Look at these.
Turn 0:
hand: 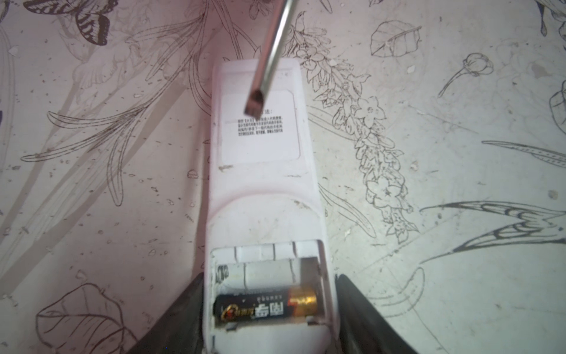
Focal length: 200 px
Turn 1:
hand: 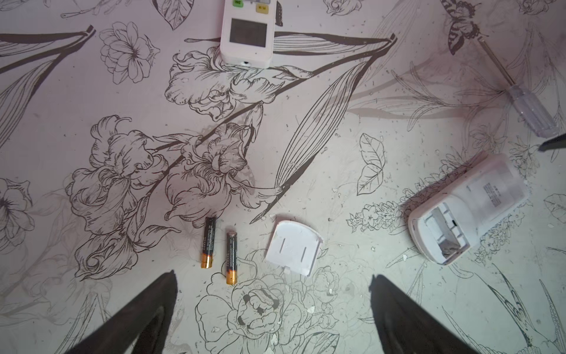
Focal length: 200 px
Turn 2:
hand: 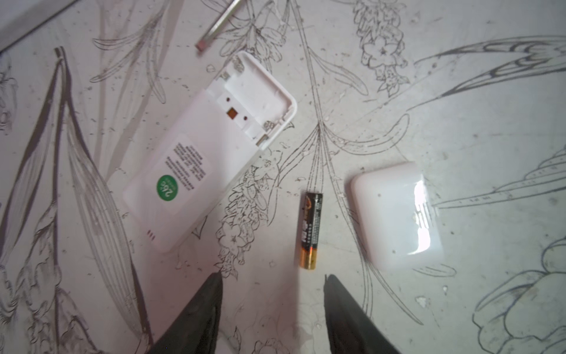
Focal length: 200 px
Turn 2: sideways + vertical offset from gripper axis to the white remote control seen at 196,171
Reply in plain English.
1.8 inches left and 1.3 inches up to line up with the white remote control seen at 196,171.
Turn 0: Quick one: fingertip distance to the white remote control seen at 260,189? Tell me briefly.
The gap is 1.7 inches.
